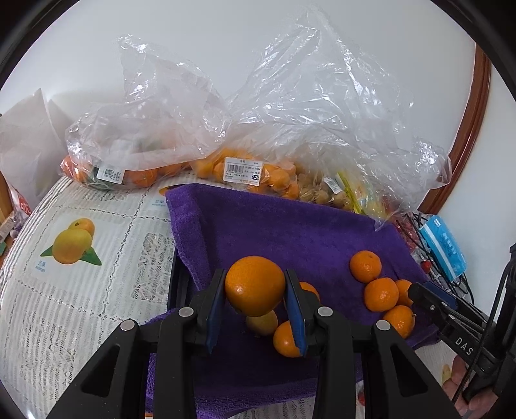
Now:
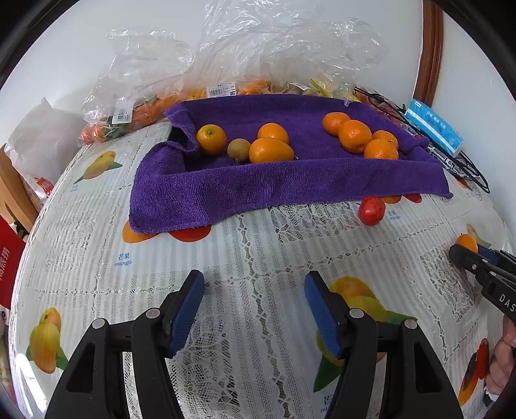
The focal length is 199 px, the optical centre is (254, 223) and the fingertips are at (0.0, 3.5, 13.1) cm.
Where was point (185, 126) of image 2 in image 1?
[193, 261]
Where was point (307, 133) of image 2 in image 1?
[331, 274]
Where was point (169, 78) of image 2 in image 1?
[185, 141]
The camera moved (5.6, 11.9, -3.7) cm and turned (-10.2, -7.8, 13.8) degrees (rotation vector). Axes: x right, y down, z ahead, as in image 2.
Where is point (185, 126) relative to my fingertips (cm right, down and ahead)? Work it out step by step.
Match in image 1: (193, 261)
Lens distortion: too large to triangulate
Estimated depth ≈ 18.9 cm
Right of the camera ≈ -7.6 cm
Down from the camera ≈ -10.6 cm
From the fingertips = (right, down, depth) − fingertips = (-7.6, -10.6, 18.9) − (0.0, 3.5, 13.1) = (-7.6, -14.1, 5.8) cm
Is that point where the fingertips would close? no
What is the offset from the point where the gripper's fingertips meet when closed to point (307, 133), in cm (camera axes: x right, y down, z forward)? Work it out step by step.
Match in image 1: (331, 274)
Lens distortion: too large to triangulate
Estimated depth ≈ 24.5 cm
Right of the camera ≈ 7.3 cm
Down from the camera ≈ -12.4 cm
From the fingertips = (right, down, depth) − fingertips = (7.3, -12.4, 24.5) − (0.0, 3.5, 13.1) = (7.3, -15.9, 11.4) cm
Is that point where the fingertips would close? no
